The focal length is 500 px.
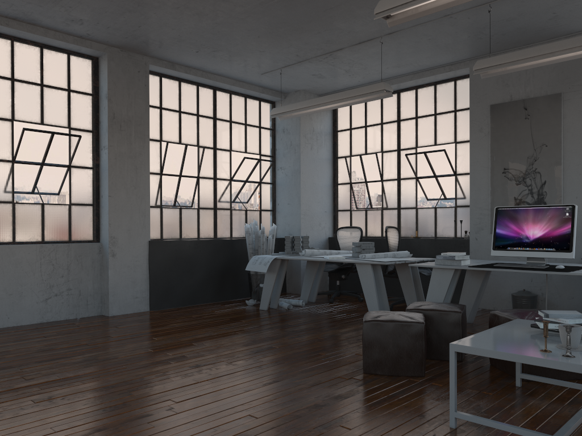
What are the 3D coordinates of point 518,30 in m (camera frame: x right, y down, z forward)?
(2.54, -2.26, 5.64)

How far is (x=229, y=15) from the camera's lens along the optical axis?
17.1 feet

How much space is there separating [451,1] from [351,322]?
11.2ft

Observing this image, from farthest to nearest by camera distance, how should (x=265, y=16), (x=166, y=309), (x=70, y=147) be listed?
(x=166, y=309), (x=70, y=147), (x=265, y=16)

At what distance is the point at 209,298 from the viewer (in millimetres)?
7123

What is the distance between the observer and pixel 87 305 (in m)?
6.07

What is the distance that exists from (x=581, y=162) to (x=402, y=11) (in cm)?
338

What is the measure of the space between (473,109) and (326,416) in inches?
202

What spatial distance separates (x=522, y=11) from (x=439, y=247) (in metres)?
3.18

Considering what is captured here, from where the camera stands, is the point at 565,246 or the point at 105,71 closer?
the point at 565,246

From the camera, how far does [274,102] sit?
839cm

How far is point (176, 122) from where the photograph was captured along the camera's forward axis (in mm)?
7051

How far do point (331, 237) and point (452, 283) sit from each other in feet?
12.3

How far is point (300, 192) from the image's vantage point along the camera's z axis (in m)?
8.03

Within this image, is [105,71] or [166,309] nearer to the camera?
[105,71]

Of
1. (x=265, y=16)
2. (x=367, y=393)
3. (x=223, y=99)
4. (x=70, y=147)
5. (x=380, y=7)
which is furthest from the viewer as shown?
(x=223, y=99)

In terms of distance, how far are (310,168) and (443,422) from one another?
19.3ft

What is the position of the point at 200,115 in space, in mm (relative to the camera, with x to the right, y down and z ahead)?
(-1312, -1699, 7338)

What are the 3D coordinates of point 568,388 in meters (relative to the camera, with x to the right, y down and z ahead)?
(1.82, 1.03, 3.30)

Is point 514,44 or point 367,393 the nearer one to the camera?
point 367,393

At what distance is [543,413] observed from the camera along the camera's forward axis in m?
2.86

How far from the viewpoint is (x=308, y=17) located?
5.26 meters

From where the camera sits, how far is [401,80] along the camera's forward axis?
24.1 ft
